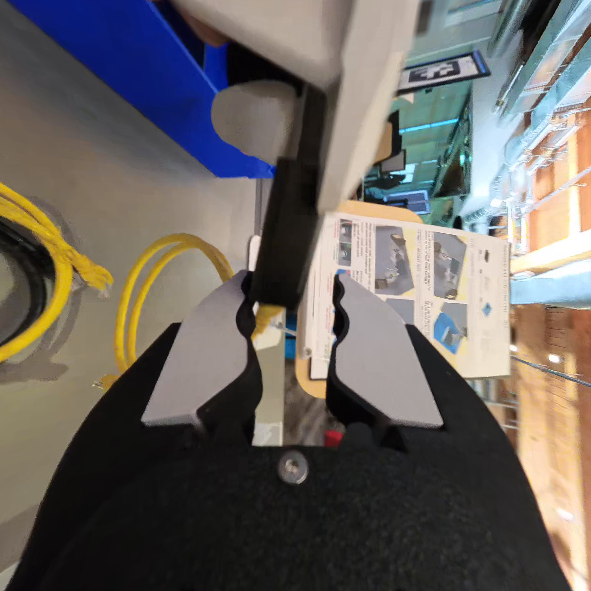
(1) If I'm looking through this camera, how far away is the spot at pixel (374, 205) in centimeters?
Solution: Looks like 45 cm.
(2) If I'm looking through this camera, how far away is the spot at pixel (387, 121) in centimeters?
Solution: Looks like 243 cm.
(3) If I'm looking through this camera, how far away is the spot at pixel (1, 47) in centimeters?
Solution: Looks like 16 cm.
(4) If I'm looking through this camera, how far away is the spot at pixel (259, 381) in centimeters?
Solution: Looks like 8 cm.
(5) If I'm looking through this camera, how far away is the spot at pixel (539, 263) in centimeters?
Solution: Looks like 337 cm.
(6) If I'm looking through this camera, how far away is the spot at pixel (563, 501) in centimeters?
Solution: Looks like 369 cm.
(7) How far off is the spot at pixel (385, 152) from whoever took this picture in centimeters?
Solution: Maybe 243 cm.
